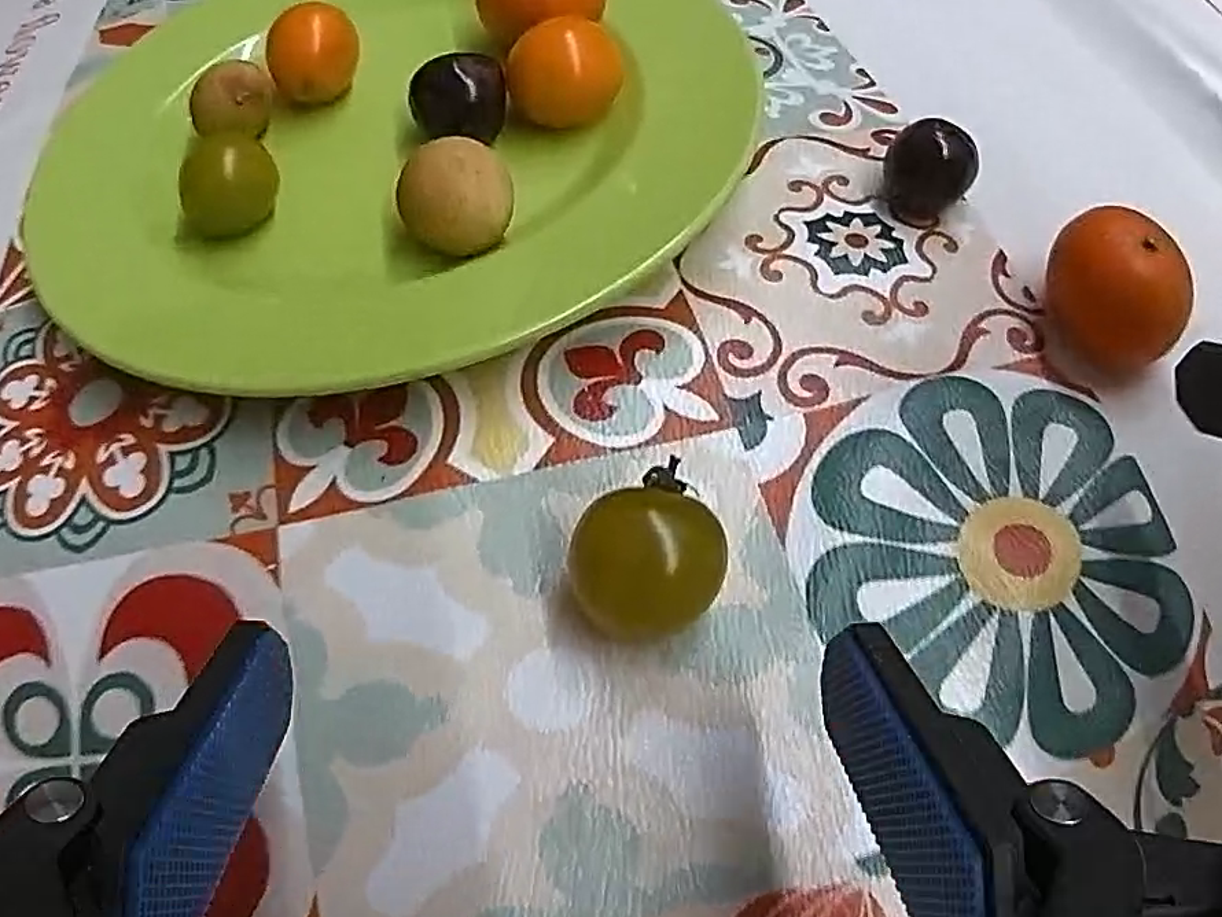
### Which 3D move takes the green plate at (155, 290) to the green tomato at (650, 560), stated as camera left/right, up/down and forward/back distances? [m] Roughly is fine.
0.11 right / 0.05 down / 0.05 back

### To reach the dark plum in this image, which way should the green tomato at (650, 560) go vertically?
up

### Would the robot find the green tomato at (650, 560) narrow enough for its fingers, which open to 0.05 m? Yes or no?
yes

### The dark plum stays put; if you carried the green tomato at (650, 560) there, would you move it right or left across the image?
right

